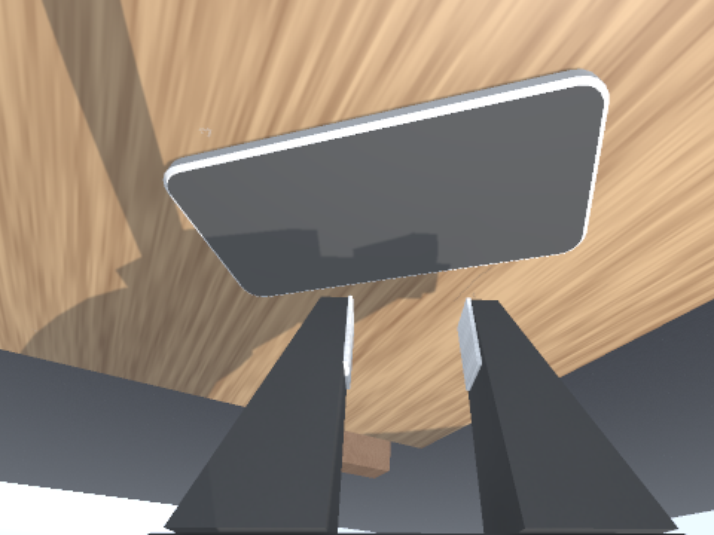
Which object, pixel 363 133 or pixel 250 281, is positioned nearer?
pixel 363 133

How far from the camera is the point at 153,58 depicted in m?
0.12

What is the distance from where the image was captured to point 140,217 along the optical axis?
0.547ft

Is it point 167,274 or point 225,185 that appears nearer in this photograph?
point 225,185

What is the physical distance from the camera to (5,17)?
0.380ft

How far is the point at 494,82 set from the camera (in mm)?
115

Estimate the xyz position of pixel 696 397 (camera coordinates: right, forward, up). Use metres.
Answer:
(1.570, 1.666, -0.601)

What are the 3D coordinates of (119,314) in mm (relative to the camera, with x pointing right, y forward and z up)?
(-126, 219, -25)

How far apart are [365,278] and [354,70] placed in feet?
0.28

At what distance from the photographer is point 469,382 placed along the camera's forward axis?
109mm

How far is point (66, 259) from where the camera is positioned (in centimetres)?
18.9

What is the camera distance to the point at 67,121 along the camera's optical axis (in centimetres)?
13.8

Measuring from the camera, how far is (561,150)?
0.12 metres

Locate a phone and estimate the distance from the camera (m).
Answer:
[403,187], 0.135 m

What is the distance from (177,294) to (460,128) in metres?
0.16

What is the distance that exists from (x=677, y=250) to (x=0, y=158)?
0.27 metres

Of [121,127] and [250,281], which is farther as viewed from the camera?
[250,281]

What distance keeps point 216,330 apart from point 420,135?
0.16 metres
